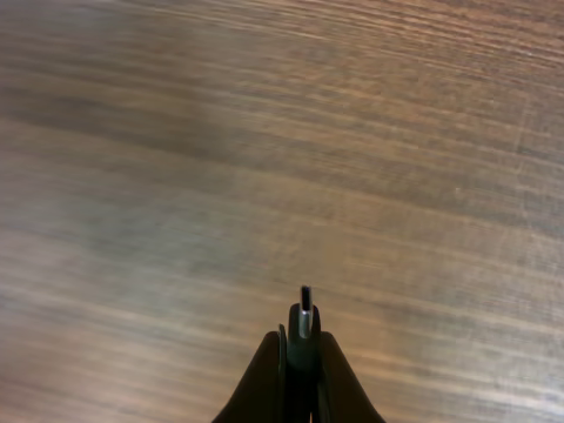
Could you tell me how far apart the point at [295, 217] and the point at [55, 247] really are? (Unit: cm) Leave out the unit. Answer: 10.1
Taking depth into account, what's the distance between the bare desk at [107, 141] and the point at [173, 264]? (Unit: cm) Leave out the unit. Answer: 5.3
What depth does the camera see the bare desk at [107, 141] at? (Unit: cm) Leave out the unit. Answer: 14.6
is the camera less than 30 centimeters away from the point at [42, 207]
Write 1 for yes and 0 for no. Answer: 1
